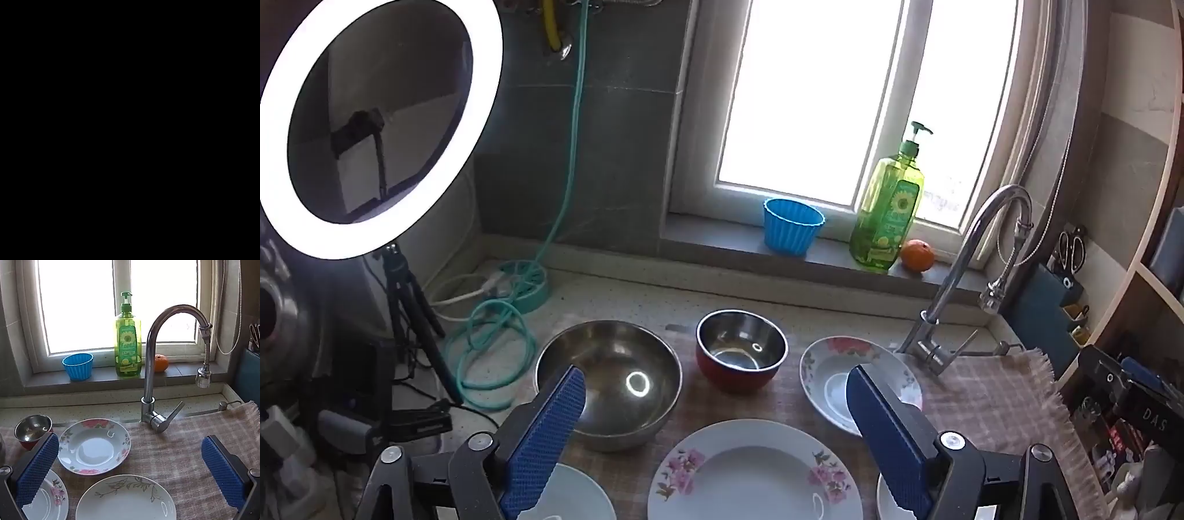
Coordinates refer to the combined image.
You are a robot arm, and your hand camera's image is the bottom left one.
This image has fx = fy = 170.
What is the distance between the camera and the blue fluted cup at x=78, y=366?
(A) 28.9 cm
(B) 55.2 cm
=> B
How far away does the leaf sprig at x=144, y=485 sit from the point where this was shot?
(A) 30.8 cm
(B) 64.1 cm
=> A
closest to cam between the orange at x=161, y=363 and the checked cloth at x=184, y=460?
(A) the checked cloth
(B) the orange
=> A
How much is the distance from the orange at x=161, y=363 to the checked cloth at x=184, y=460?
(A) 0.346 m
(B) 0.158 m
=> A
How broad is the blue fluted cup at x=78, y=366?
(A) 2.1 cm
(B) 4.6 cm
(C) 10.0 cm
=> C
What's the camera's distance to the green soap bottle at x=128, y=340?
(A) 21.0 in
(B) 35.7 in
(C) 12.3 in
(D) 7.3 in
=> A
